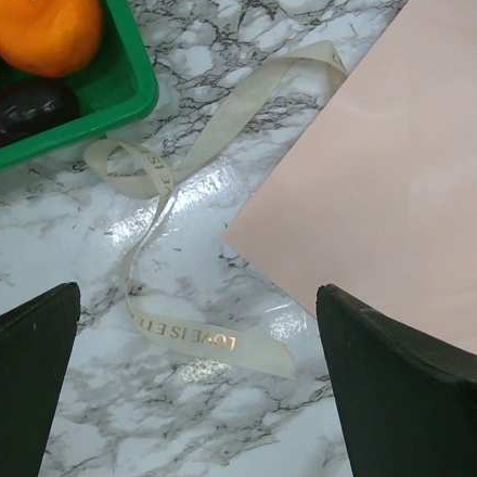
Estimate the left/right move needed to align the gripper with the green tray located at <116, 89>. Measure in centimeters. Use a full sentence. Centering the tool tip on the green tray located at <116, 89> calls for a sideways translation of 6.5 centimeters to the left.
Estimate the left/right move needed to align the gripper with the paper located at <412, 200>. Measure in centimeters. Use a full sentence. Centering the tool tip on the paper located at <412, 200> calls for a sideways translation of 15.3 centimeters to the right.
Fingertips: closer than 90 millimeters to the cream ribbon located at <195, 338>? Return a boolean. false
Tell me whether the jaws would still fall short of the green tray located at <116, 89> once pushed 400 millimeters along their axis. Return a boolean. false
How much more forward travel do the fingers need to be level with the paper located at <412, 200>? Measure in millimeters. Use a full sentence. The fingertips would draw level with the paper located at <412, 200> after a forward move of 142 millimeters.
